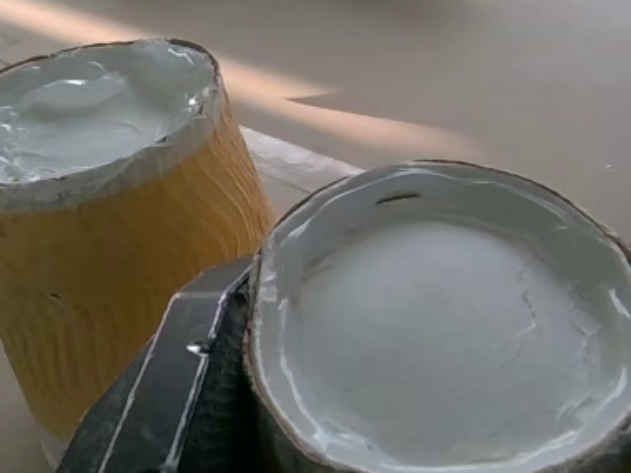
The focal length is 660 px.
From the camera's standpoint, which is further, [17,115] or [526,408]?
[17,115]

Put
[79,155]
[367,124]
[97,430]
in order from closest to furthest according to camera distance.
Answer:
[97,430]
[79,155]
[367,124]

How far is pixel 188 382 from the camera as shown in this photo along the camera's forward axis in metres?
0.069

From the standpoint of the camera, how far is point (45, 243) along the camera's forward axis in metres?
0.117

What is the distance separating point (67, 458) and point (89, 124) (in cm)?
7.6

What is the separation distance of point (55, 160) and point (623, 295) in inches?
3.65

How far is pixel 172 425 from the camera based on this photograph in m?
0.064

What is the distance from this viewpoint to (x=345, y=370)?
0.244 ft

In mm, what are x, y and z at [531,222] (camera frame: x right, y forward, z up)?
(29, 85, 2)

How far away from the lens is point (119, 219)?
0.383ft

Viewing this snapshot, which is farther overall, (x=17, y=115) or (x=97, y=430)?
(x=17, y=115)

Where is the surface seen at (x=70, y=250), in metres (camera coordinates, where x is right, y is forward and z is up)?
(-0.042, 0.118, -0.002)

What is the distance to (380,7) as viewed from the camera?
359mm

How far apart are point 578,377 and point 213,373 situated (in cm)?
3.9

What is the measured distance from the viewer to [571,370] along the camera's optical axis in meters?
0.071

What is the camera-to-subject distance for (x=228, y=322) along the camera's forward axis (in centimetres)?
8.0

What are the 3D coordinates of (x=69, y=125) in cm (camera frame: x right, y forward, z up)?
(-4.6, 12.5, 2.1)

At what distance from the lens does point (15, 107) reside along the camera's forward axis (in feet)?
0.427

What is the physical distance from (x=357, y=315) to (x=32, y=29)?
353 millimetres

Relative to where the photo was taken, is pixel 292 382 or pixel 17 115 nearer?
pixel 292 382

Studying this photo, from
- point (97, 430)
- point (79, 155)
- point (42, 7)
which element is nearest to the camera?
point (97, 430)

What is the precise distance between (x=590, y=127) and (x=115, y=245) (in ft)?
0.678
